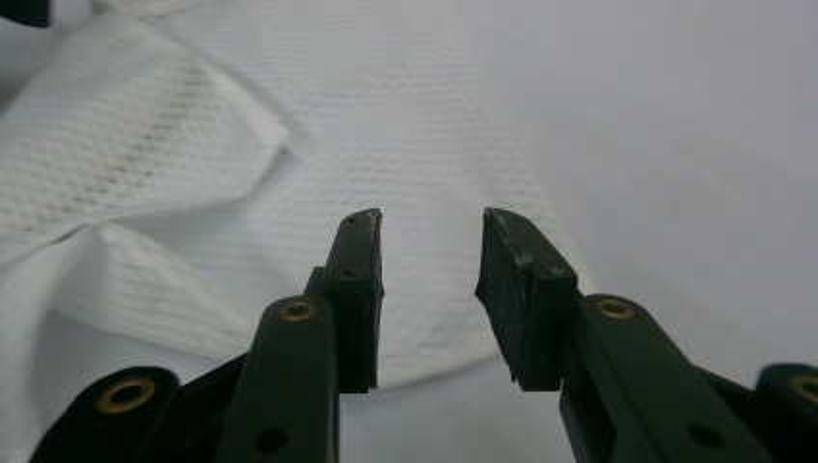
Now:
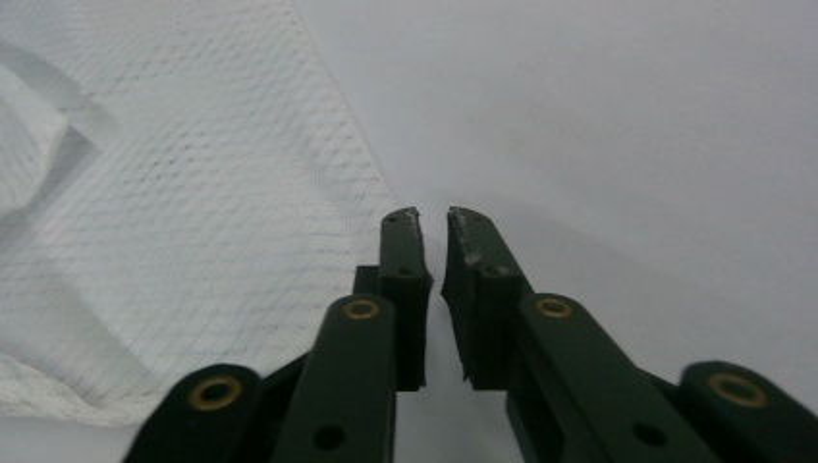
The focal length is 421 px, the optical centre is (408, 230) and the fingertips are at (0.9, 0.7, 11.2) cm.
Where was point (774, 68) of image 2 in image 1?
out of view
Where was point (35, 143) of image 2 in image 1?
[262, 148]
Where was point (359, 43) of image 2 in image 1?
[533, 105]
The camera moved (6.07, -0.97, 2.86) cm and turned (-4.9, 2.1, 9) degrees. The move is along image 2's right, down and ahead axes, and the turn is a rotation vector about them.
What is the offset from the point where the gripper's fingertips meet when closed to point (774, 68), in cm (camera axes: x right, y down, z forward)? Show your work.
Match in image 1: out of view, so can't triangulate
Estimated depth: about 12.5 cm
Right of the camera: about 11.0 cm
Down from the camera: about -4.9 cm
Offset = (right, down, depth) - fingertips = (11.0, -4.9, 12.5) - (0.9, 0.7, 11.2) = (10.1, -5.6, 1.3) cm
Between the fingers? no
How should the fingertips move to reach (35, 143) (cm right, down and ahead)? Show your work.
Match in image 1: (262, 148)
Lens distortion: small
Without the rotation = (262, 148) rotated by (4.9, -2.1, -9) degrees = (227, 135)
Parallax in x = 227 - 35 = 192 px
Pixels from centre = 227 - 408 = -181 px
Depth = (focal length * move right - pixels from centre * move ahead) / parallax = (421 * 6.07 - (-181) * 2.86) / 192 = (2555.47 - (-517.66)) / 192 = 3073.13 / 192 = 16.0 cm
Right of the camera: about -14.3 cm
Down from the camera: about -3.4 cm
Offset = (right, down, depth) - fingertips = (-14.3, -3.4, 16.0) - (0.9, 0.7, 11.2) = (-15.2, -4.1, 4.8) cm
Between the fingers? no
